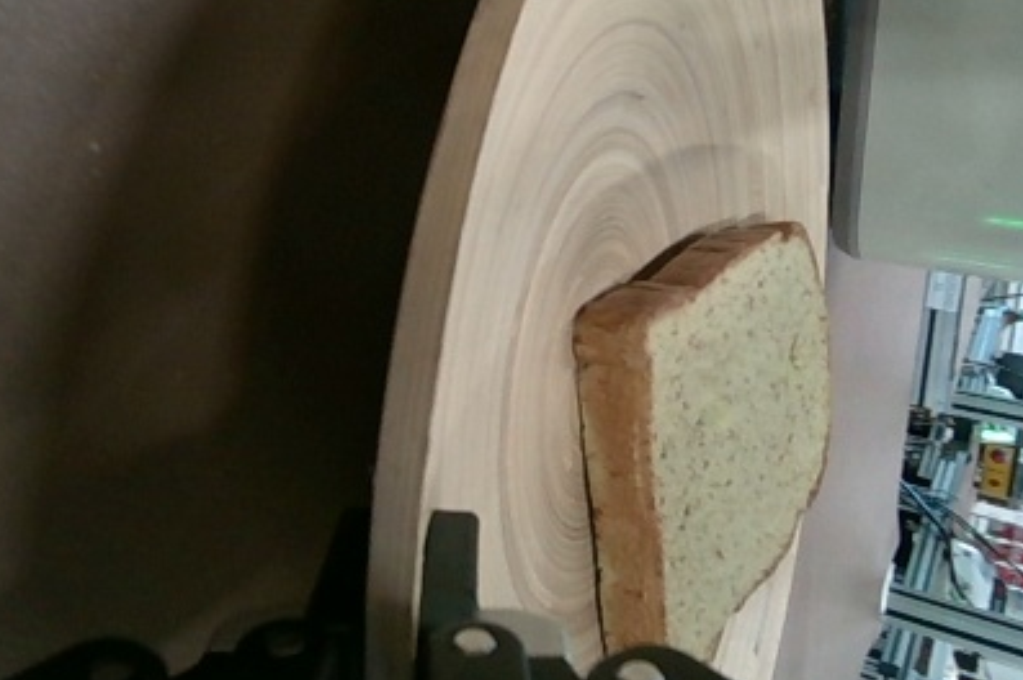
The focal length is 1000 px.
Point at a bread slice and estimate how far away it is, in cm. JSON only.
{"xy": [702, 354], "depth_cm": 25.9}
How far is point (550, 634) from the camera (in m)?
0.134
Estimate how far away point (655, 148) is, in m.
0.261
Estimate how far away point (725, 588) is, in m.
0.280
